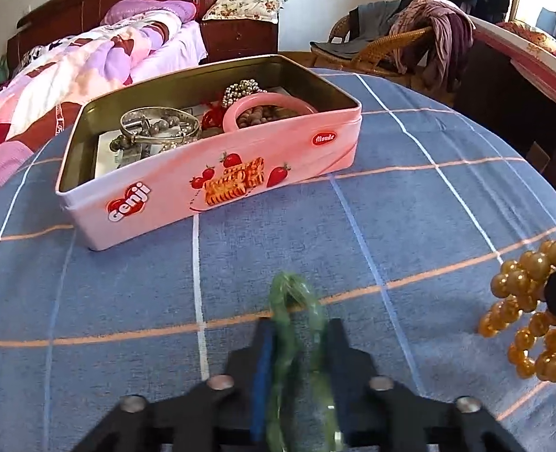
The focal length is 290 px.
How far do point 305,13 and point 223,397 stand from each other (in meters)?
2.549

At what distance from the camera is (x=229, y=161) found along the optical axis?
0.159 m

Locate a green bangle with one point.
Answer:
(297, 300)

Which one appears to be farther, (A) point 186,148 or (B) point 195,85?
(B) point 195,85

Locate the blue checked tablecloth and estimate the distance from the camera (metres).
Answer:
(106, 296), 0.135 metres

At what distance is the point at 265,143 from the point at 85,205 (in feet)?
0.350

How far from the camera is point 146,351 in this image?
116mm

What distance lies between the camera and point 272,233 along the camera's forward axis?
0.163 meters

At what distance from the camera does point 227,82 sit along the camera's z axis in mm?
265

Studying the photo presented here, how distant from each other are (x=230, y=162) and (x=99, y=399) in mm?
141

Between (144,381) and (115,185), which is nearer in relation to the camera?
(144,381)

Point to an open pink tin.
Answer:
(247, 173)

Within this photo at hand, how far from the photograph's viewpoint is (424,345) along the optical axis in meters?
0.115

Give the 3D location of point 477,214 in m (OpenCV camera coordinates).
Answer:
(0.141, -0.011, 0.172)

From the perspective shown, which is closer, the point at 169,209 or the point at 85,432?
the point at 85,432

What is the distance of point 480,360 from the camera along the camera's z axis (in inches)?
4.15

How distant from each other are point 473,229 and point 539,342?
8.8 centimetres

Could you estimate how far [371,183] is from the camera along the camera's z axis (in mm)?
191

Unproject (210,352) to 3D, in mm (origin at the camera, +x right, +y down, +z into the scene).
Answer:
(-31, 55, 117)

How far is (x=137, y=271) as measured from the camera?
0.146m
